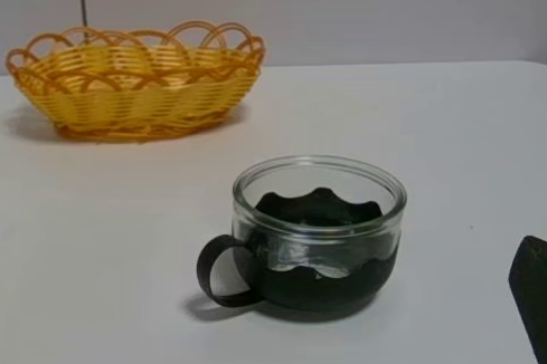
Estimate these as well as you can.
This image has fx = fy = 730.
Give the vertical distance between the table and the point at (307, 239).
4.6 cm
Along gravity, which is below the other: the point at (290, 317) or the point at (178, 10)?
the point at (290, 317)
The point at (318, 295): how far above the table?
1.8 cm
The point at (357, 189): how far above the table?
3.9 cm
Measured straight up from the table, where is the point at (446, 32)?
2.5 cm
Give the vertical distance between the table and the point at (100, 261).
0.0 cm
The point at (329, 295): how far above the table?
1.8 cm
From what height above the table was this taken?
20.5 cm
